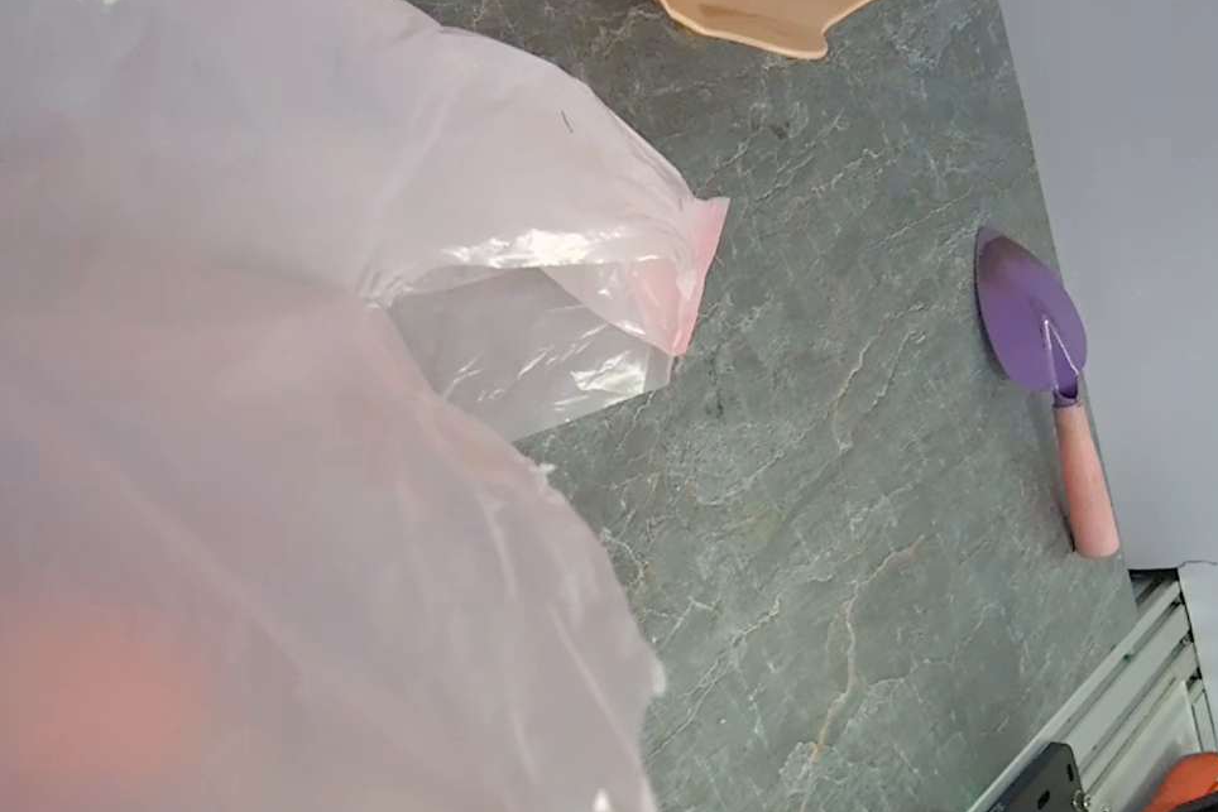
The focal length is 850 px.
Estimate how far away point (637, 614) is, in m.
0.343
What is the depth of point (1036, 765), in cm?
50.9
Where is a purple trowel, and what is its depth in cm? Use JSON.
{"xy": [1022, 298], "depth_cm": 52.3}
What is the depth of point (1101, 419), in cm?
63.7
